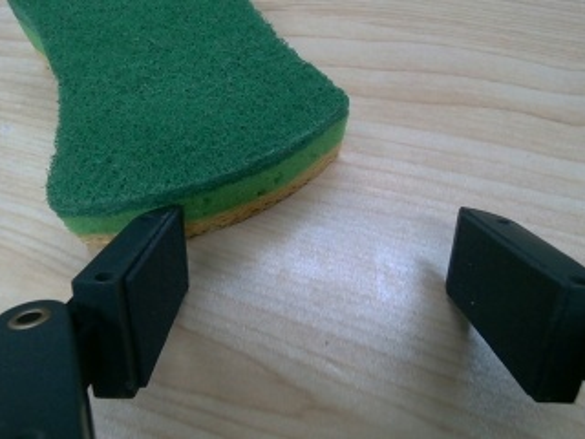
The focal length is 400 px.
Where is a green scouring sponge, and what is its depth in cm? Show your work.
Location: (203, 117)
Opposite edges: (59, 120), (344, 120)
Size in the image = 344 - 59 = 285 px
Real size ≈ 7.3 cm
Distance = focal length × real size / size in the image = 400 × 7.3 / 285 = 10.2 cm
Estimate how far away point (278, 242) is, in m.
0.113
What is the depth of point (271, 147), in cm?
9.7
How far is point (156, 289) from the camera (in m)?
0.072
